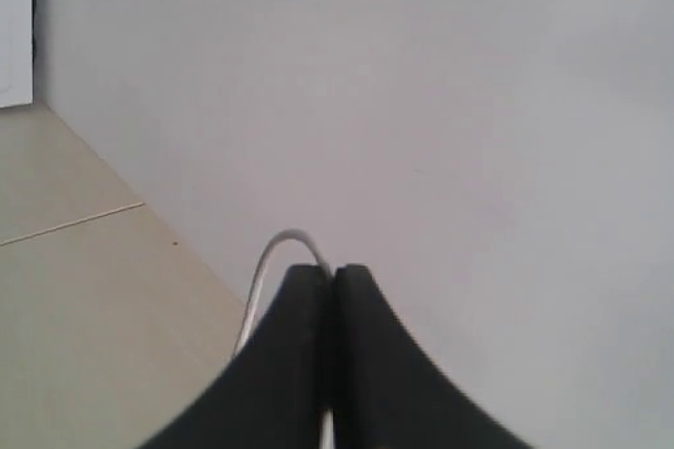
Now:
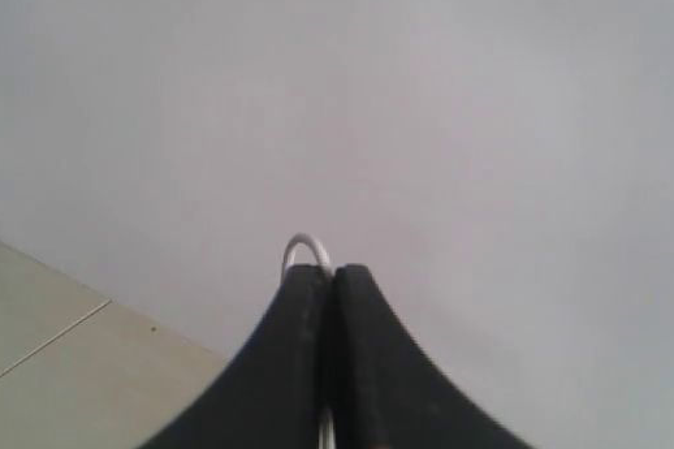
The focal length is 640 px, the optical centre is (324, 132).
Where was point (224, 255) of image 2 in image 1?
[267, 199]
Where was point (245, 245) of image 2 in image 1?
[291, 196]
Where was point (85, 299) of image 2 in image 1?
[119, 194]
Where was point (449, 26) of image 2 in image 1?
[580, 56]
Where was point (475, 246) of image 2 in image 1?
[523, 275]
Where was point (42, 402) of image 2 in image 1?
[57, 274]
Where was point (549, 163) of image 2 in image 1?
[632, 222]
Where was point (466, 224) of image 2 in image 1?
[522, 251]
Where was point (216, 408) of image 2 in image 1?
on the gripper
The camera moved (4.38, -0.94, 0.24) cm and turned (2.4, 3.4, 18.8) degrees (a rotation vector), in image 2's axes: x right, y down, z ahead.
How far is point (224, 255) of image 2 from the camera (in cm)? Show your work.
Match in image 1: (267, 199)
Lens distortion: small
Corrected for the turn = (267, 199) rotated by (-2.4, -3.4, -18.8) degrees = (258, 247)
Parallax in x = 258 - 224 = 34 px
Pixels from centre = 258 - 324 = -66 px
Depth = (focal length * move right - pixels from centre * move ahead) / parallax = (640 * 4.38 - (-66) * 0.24) / 34 = (2803.2 - (-15.84)) / 34 = 2819.04 / 34 = 82.9 cm
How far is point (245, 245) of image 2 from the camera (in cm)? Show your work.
Match in image 1: (291, 196)
Lens distortion: small
Corrected for the turn = (291, 196) rotated by (-2.4, -3.4, -18.8) degrees = (280, 237)
Parallax in x = 280 - 245 = 35 px
Pixels from centre = 280 - 324 = -44 px
Depth = (focal length * move right - pixels from centre * move ahead) / parallax = (640 * 4.38 - (-44) * 0.24) / 35 = (2803.2 - (-10.56)) / 35 = 2813.76 / 35 = 80.4 cm
